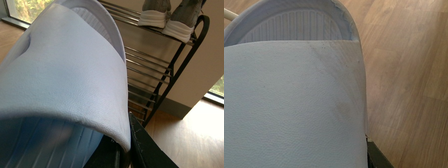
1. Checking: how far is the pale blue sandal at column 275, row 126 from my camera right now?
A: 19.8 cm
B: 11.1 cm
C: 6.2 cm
C
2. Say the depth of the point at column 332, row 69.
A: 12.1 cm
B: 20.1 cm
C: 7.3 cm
C
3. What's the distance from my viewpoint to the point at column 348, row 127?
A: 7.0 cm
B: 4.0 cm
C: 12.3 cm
A
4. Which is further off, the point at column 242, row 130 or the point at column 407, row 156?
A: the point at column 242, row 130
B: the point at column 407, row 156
B
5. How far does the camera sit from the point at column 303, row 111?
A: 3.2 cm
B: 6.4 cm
B
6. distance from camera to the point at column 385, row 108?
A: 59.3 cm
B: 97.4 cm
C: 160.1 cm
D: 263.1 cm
A
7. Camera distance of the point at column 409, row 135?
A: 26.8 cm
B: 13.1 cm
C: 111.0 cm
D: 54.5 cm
D
